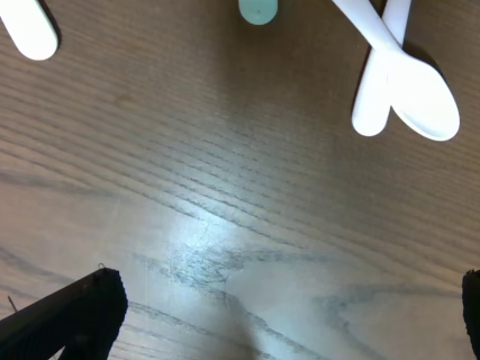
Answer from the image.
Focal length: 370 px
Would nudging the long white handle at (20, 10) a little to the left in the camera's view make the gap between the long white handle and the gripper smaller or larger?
larger

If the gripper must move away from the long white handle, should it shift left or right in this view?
right

